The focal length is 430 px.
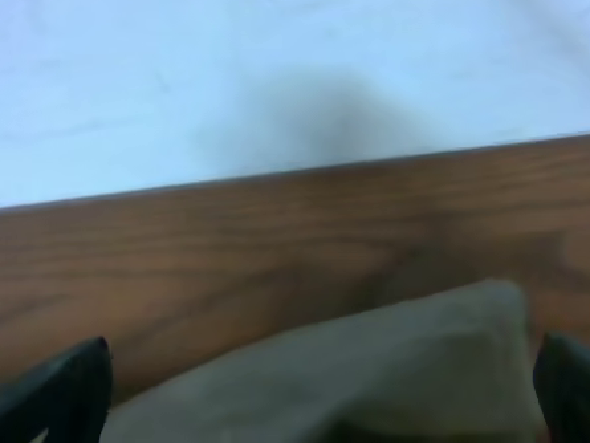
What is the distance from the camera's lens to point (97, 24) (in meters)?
0.180

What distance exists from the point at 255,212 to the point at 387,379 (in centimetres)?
11.4

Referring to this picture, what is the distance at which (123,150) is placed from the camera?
0.779 feet

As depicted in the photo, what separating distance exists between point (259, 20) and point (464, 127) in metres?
0.134

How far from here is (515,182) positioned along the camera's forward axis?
24.3 centimetres

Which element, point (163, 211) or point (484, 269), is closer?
point (484, 269)

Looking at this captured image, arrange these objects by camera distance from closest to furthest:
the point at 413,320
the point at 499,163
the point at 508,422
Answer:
the point at 508,422, the point at 413,320, the point at 499,163

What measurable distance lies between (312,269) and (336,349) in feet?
0.143

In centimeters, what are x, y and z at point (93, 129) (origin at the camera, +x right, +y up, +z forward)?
(-10.2, 4.7, 22.4)

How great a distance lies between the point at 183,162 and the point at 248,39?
0.087m

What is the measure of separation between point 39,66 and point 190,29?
2.74 inches

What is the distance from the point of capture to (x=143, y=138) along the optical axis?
23.2 cm

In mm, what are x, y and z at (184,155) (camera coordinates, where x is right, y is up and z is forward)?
(-61, 37, 244)

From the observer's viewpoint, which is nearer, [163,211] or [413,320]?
[413,320]

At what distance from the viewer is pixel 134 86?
205 mm

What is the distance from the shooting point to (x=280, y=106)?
222 mm

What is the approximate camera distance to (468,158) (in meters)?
0.257

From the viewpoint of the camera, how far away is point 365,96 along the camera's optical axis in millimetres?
221

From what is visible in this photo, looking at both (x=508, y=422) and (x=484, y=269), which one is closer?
(x=508, y=422)

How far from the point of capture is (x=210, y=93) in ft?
0.696

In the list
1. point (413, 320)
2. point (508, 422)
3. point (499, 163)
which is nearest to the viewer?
point (508, 422)

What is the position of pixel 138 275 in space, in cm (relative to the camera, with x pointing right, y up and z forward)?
(-8.2, -2.8, 23.0)

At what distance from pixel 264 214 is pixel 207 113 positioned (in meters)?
0.063
